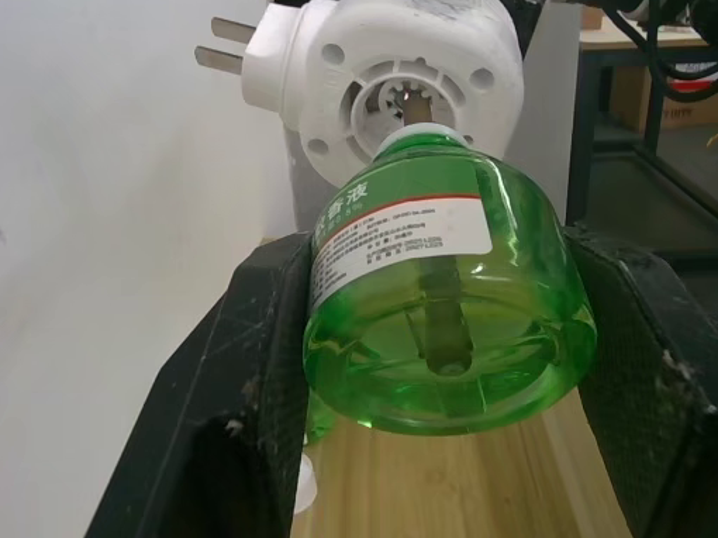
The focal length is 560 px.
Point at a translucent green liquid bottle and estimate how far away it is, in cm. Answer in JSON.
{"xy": [452, 327], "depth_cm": 7.1}
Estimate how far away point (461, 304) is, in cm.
6.8
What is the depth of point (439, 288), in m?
0.07
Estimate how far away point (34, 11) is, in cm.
24.8
